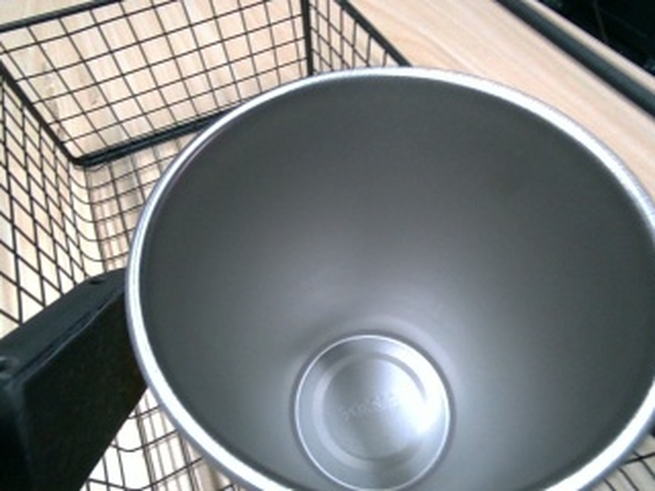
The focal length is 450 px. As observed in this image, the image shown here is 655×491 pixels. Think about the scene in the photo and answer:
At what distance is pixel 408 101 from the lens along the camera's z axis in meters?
0.08

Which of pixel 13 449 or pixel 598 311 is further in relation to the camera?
pixel 598 311

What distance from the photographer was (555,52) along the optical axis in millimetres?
283

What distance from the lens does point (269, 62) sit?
0.956ft

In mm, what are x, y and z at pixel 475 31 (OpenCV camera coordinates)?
(101, -146, 301)

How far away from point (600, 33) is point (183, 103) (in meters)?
1.43

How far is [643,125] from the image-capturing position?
24.3cm

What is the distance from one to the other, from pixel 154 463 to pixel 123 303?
123mm

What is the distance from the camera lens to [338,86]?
8.1cm

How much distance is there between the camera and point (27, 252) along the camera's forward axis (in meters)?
0.21

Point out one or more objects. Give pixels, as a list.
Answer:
- basket [39,154]
- cup [398,297]

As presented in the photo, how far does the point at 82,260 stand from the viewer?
20.9cm

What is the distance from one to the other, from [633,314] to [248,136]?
6.8 cm

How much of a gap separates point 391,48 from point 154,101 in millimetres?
168

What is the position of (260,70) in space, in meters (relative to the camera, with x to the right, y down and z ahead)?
(-0.043, -0.113, 0.287)

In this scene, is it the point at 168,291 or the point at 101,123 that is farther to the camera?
the point at 101,123

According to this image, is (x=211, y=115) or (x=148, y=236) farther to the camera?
(x=211, y=115)

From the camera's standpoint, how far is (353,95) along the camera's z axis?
0.08m
